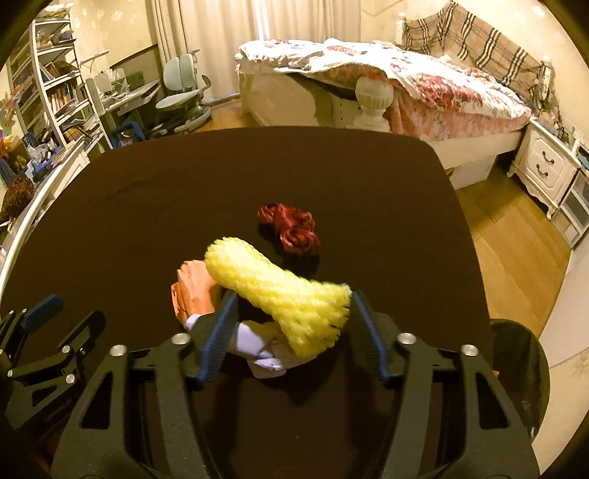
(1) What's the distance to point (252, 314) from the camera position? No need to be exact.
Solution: About 138 mm.
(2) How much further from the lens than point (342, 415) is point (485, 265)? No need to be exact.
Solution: About 643 mm.
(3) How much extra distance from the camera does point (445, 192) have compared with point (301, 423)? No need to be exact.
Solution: About 101 mm.
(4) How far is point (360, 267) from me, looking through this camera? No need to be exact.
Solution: About 154 mm.
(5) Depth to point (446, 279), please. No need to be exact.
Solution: About 138 mm.
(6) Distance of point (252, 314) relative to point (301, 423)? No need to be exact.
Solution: About 76 mm.
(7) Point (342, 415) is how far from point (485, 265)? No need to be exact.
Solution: About 1041 mm.
